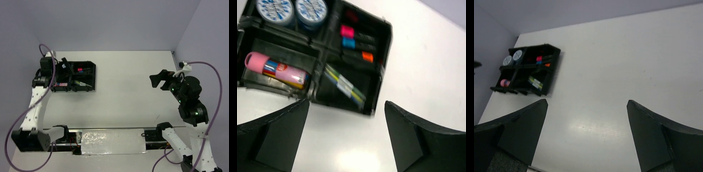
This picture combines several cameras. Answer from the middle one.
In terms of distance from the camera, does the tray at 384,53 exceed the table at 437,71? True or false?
false
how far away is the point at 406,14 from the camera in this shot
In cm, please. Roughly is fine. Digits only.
47
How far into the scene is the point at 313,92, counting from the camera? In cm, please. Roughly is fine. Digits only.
29
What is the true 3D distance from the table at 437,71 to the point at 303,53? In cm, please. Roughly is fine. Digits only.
47
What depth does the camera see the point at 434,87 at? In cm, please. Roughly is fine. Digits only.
51
